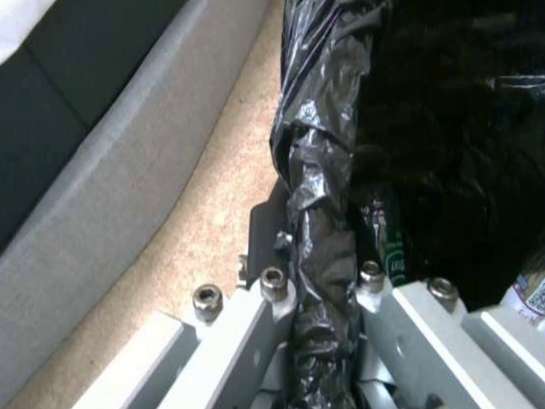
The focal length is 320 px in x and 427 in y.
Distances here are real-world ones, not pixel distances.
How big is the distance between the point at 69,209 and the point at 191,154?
22.8cm

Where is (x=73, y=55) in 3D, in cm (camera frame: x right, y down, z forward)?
(-27.3, -15.3, 42.9)

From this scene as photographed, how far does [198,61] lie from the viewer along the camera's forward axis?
1.946 feet

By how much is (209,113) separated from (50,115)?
286 millimetres

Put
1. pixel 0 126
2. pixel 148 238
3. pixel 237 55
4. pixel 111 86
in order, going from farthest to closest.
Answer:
pixel 237 55
pixel 148 238
pixel 111 86
pixel 0 126

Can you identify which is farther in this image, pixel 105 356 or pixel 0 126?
pixel 105 356

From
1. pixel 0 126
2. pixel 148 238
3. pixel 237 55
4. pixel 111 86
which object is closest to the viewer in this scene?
pixel 0 126

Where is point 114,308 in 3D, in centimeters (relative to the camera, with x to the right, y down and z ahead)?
(-27.9, 13.7, 55.8)

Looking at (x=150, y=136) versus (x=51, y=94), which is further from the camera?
(x=150, y=136)

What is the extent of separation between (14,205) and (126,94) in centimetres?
18.9

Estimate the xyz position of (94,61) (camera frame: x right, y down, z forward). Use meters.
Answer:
(-0.256, -0.154, 0.452)

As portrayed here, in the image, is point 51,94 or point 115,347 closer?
point 51,94

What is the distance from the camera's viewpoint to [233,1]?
64.1cm

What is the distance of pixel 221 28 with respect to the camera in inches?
24.77

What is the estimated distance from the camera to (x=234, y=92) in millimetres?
714

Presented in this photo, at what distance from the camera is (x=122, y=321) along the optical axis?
543 millimetres

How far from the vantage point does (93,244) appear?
1.679 feet

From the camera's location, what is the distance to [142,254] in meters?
0.589

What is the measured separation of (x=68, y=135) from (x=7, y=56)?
106 mm

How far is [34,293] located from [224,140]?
381mm

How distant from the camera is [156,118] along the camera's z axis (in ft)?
1.729

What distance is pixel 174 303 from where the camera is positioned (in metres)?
0.530

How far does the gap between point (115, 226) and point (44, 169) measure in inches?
4.96
